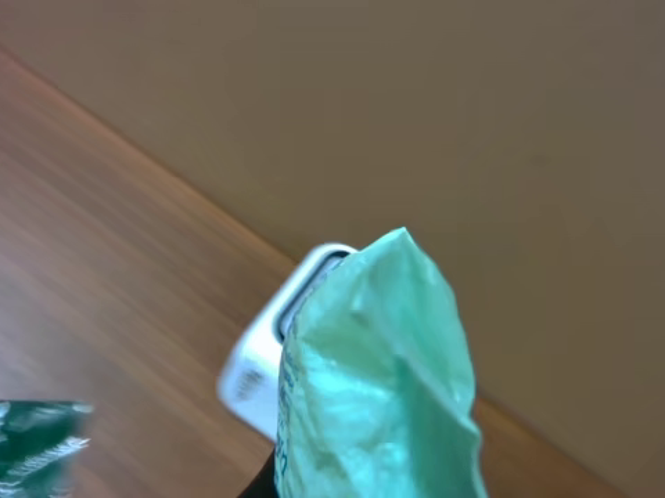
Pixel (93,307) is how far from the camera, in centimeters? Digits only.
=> 32.8
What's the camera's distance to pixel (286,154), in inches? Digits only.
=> 15.0
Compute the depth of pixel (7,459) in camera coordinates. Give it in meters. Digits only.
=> 0.244
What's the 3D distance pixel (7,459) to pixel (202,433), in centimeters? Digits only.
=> 9.8
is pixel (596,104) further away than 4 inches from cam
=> yep
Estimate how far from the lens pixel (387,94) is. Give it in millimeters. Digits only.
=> 307
